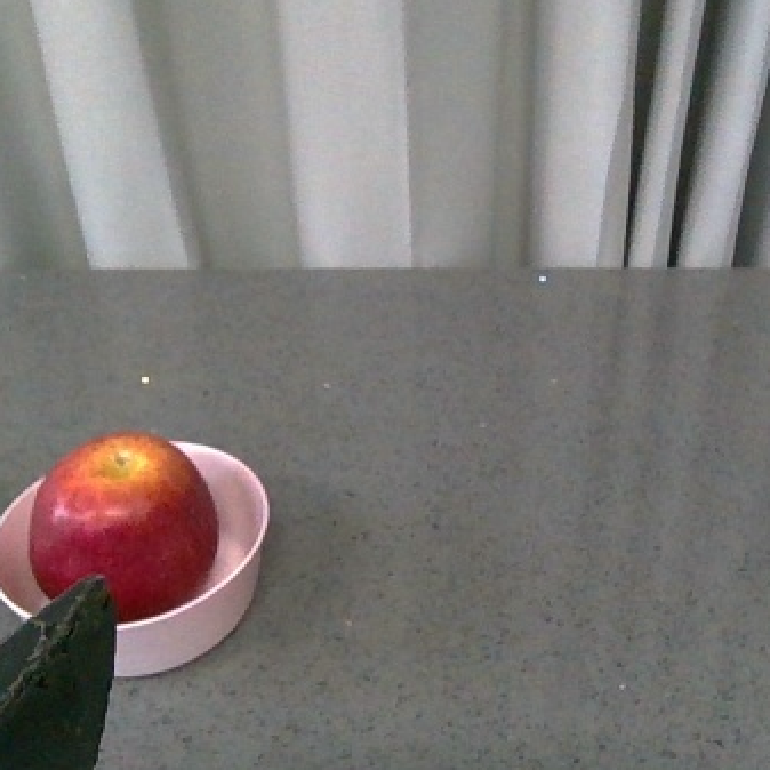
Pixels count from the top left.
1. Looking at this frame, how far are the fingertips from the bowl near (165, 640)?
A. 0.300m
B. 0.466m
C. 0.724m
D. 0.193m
A
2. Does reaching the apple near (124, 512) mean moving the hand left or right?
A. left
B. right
A
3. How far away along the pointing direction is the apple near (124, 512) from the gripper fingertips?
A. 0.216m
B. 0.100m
A
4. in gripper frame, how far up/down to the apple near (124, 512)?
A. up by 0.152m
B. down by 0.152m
B
